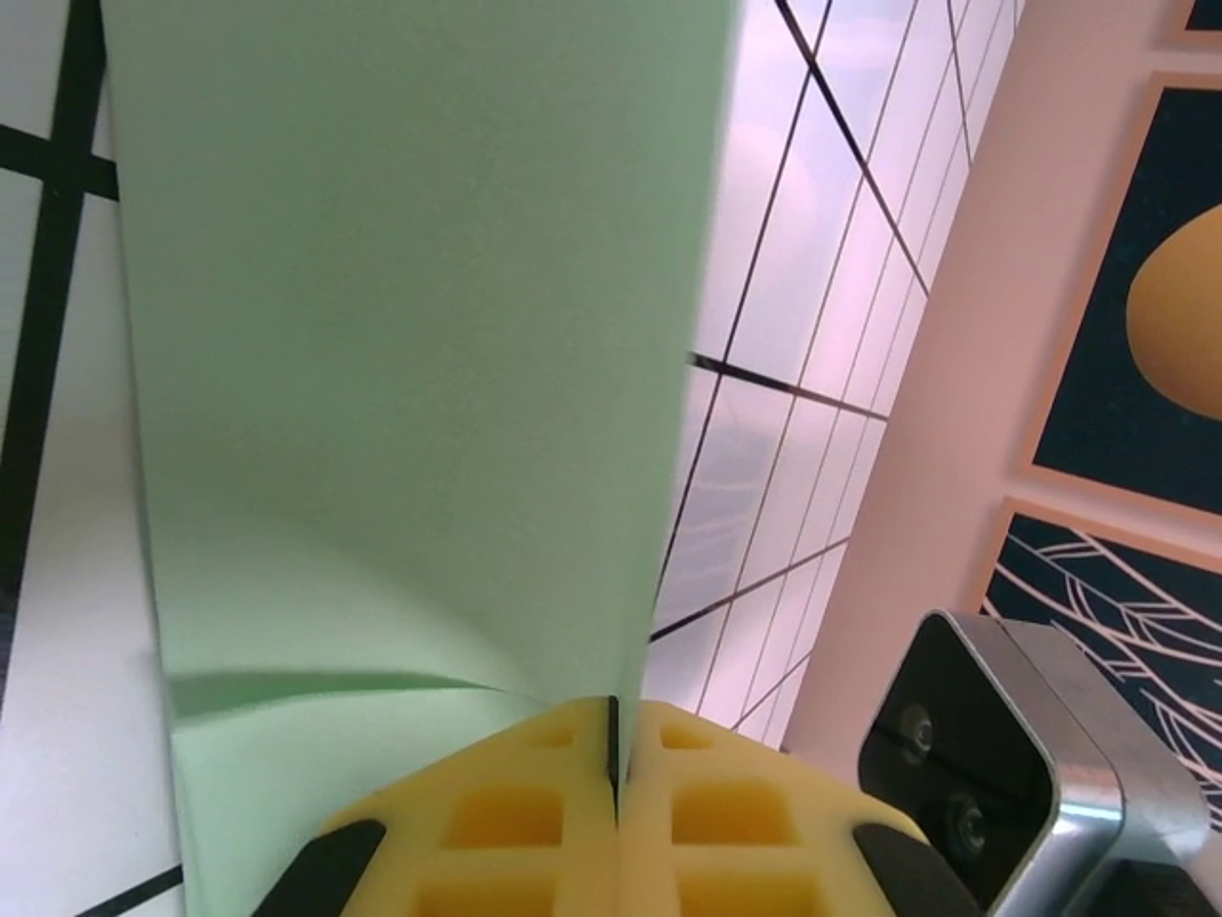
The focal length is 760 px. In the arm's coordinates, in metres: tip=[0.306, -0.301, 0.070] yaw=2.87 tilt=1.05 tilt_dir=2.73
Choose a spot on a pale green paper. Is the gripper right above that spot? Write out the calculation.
Pale green paper: pixel (413, 218)
Going straight down, the gripper lands at: (278, 566)
Offset right in the image ~ 0.040 m
Offset up in the image ~ 0.045 m
Image right, in the arm's axes = (cos(yaw), sin(yaw)) = (cos(2.87), sin(2.87)) = (-0.963, 0.268)
Image up, in the arm's axes = (-sin(yaw), cos(yaw)) = (-0.268, -0.963)
Move = offset right * image right + offset up * image up = 0.040 * (-0.963, 0.268) + 0.045 * (-0.268, -0.963) = (-0.051, -0.033) m
Target = tip + move = (0.306, -0.301) + (-0.051, -0.033) = (0.255, -0.334) m
Distance to move = sqrt((-0.051)**2 + (-0.033)**2) = 0.061 m
Lined up (within 0.02 m)? 0.061 >= 0.02, so no
